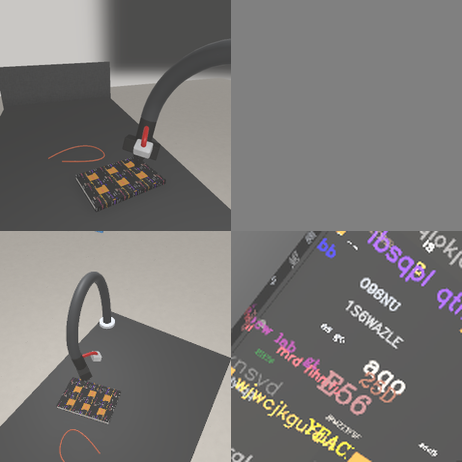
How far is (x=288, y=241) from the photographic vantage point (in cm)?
16.0

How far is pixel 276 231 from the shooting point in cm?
15.9

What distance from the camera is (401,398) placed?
6.31 inches

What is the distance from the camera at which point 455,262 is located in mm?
151

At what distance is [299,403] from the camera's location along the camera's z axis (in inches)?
6.17
